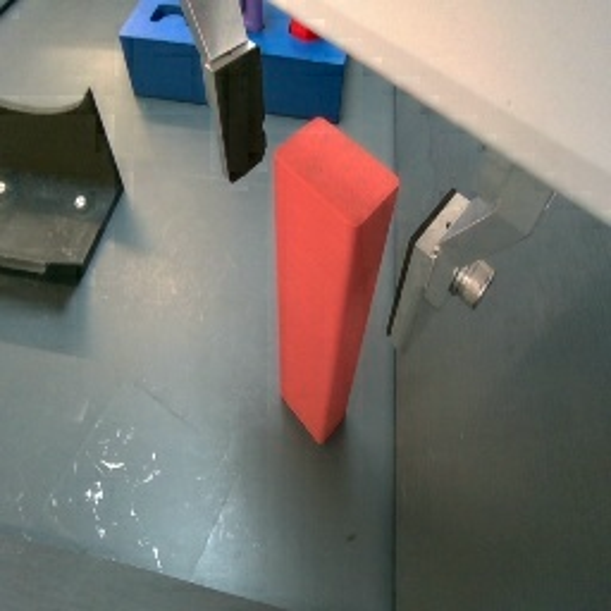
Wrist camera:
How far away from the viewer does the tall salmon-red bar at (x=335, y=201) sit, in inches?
In this image, the depth of the tall salmon-red bar at (x=335, y=201) is roughly 4.9 in.
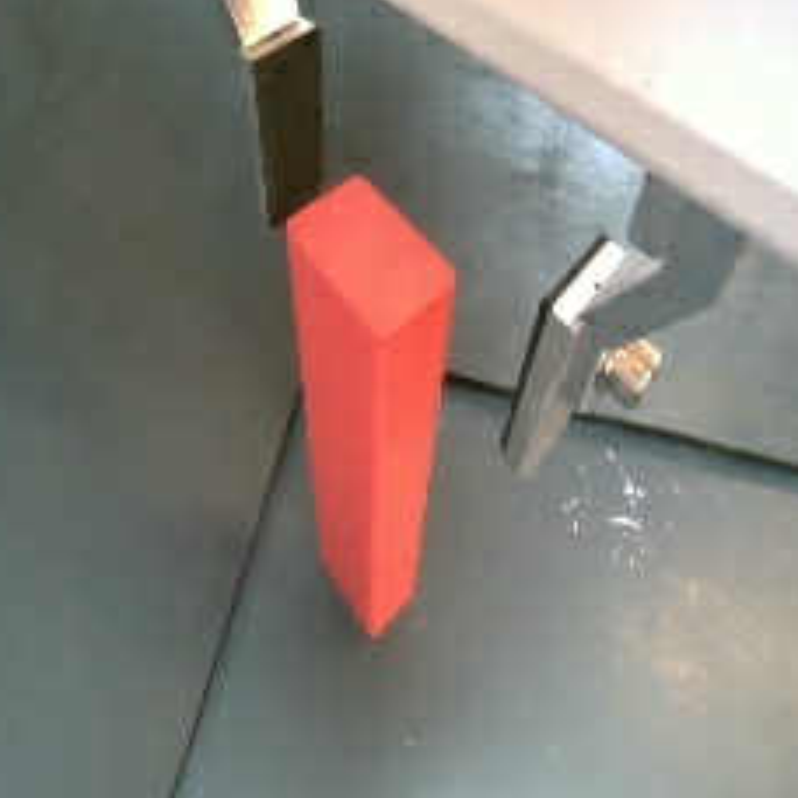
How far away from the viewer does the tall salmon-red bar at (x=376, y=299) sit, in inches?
In this image, the depth of the tall salmon-red bar at (x=376, y=299) is roughly 5.2 in.
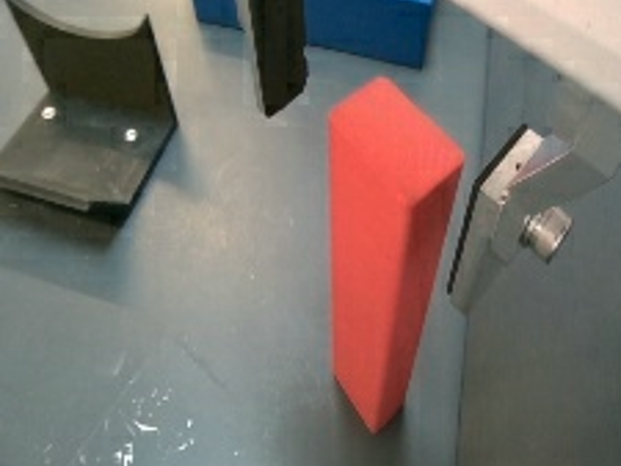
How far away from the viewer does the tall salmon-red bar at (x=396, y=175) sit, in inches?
In this image, the depth of the tall salmon-red bar at (x=396, y=175) is roughly 5.1 in.
